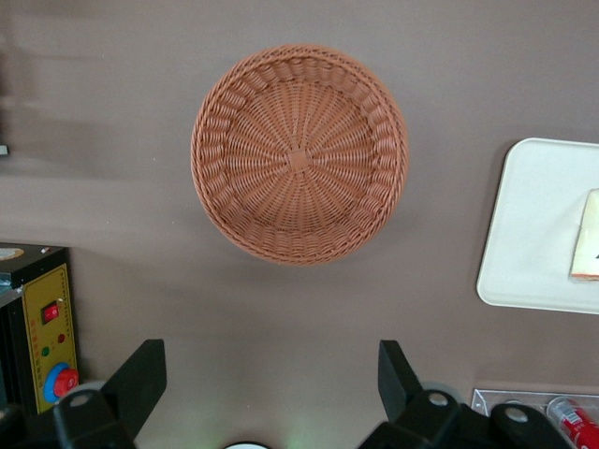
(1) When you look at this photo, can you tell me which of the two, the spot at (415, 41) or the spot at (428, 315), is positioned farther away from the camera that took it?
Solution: The spot at (428, 315)
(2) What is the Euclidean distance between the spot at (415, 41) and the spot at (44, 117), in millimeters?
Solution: 546 millimeters
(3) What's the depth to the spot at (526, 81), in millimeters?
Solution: 512 millimeters
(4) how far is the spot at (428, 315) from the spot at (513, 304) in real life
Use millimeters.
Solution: 139 millimeters
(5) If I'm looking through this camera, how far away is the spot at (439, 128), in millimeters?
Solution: 529 millimeters
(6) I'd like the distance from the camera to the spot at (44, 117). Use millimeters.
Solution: 532 millimeters
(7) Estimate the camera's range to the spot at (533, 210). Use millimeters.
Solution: 556 millimeters
